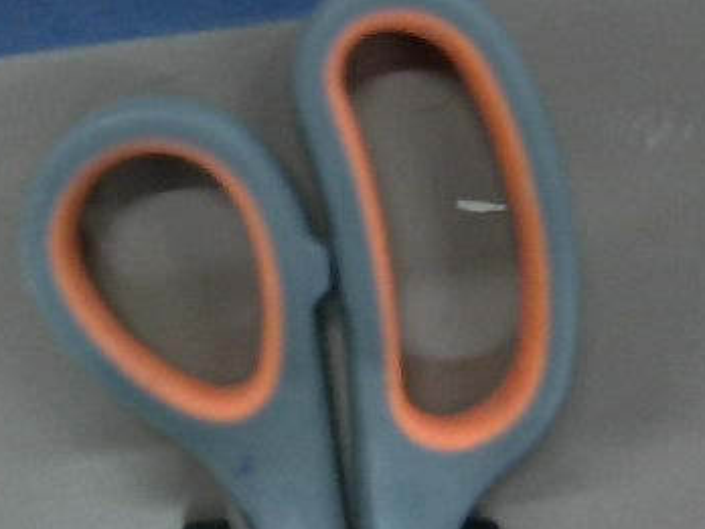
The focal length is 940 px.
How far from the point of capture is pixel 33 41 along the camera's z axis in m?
0.132

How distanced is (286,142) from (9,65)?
4.2 centimetres

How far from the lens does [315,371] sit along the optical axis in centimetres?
13.5

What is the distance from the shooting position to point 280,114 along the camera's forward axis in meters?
0.137

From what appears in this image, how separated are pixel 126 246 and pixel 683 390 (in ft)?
0.289

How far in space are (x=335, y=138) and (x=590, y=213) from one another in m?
0.041

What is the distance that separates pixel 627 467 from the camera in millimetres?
151

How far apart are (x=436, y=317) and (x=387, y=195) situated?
2.0cm

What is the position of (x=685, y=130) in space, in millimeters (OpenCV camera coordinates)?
(49, -20, 143)

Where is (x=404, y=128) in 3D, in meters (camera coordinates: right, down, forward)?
(0.008, -0.020, 0.139)

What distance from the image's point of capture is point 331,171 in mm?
133

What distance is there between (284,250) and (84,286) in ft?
0.100

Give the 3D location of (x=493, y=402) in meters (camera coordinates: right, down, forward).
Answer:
(0.021, 0.021, 0.144)

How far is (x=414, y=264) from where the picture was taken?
142 mm

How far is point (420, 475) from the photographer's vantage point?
0.453 feet

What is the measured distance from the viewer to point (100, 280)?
0.452 feet

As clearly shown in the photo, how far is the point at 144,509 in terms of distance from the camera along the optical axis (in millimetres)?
145
